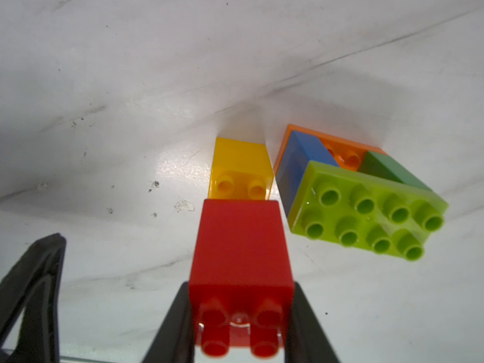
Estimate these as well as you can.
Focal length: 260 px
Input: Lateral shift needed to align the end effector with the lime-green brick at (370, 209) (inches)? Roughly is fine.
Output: right by 2
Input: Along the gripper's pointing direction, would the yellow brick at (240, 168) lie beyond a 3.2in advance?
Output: nope
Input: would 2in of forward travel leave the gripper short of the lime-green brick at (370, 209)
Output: nope
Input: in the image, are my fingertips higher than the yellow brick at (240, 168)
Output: nope
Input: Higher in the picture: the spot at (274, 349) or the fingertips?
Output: the fingertips
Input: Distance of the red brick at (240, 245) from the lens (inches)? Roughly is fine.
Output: 3
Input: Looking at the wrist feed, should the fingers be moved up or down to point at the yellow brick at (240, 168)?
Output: up
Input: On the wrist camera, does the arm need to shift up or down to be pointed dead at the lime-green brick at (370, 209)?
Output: up
